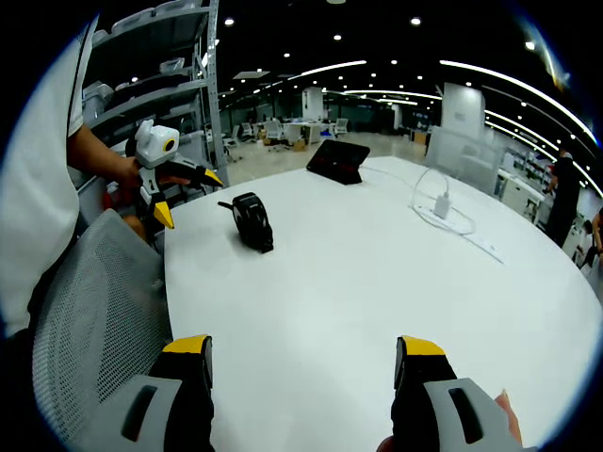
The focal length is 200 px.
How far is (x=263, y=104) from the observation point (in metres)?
4.75

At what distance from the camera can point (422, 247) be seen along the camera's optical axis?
1.092ft

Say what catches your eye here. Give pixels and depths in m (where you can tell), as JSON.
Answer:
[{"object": "grey mesh chair", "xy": [89, 321]}, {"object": "tape measure", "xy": [252, 219], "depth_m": 0.322}]

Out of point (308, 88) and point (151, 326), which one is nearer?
point (151, 326)

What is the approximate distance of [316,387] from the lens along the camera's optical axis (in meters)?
0.16

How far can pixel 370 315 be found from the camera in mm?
227

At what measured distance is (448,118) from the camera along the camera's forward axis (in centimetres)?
321.8

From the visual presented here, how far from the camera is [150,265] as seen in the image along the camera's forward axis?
299 millimetres

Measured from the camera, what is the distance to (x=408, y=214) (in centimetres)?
43.3

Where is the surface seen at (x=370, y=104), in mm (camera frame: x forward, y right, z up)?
(4676, 1973, 4035)

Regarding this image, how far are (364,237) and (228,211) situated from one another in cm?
32.5

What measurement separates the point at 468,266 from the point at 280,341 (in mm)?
355

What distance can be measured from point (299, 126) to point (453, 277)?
451.8 cm

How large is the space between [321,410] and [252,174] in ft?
10.03

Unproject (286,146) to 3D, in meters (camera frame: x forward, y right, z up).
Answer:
(4.243, -0.401, 2.187)

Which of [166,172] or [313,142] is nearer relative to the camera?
[166,172]

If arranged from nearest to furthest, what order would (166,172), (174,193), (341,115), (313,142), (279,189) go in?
(166,172)
(279,189)
(174,193)
(313,142)
(341,115)

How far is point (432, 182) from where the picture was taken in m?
0.65
